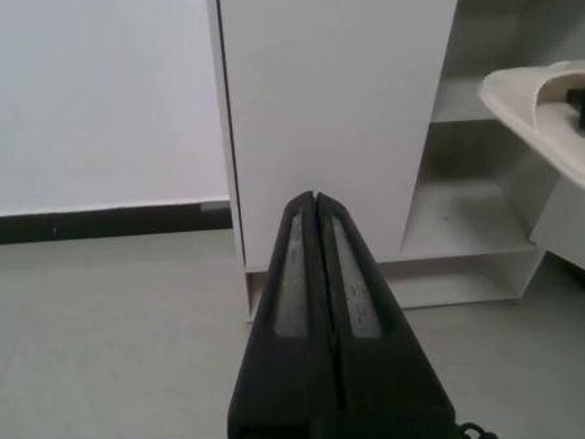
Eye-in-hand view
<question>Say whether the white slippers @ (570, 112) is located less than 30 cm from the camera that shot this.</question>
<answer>no</answer>
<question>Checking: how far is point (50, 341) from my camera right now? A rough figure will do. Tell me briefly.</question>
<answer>77 cm from the camera.</answer>
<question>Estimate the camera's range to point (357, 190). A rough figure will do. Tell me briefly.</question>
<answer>64 cm, roughly.</answer>
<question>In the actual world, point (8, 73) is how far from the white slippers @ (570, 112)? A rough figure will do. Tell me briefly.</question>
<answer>It comes to 87 cm.</answer>
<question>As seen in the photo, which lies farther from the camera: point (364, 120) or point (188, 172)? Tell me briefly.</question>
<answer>Point (188, 172), it's more distant.</answer>
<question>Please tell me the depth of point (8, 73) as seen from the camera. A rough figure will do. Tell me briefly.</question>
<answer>74 cm, roughly.</answer>
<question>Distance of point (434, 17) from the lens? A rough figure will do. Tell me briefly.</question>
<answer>Approximately 50 cm.</answer>
